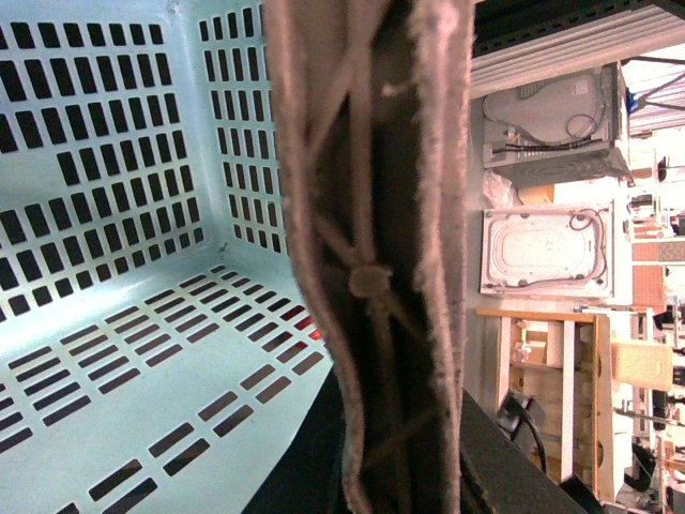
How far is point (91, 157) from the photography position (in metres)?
0.28

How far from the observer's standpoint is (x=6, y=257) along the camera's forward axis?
264mm

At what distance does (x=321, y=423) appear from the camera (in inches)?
3.06

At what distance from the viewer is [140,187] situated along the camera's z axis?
0.31 metres

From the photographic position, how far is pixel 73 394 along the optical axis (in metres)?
0.25

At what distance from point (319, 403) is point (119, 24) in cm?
29.5

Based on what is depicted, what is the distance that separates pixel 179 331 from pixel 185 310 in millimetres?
25

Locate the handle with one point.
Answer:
[369, 246]

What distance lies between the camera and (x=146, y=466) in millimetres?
218

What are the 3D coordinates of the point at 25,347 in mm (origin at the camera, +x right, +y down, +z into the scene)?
(-211, 57, 281)

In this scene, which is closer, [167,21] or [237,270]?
[167,21]

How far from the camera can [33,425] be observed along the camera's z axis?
0.768 ft

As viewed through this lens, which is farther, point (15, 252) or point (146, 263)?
point (146, 263)

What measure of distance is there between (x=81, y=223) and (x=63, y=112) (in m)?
0.07

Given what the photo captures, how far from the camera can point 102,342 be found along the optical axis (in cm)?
28.9

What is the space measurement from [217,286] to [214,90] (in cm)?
15.0

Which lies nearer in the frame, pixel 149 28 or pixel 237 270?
pixel 149 28

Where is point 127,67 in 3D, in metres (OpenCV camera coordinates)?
(-0.143, -0.129, 0.282)
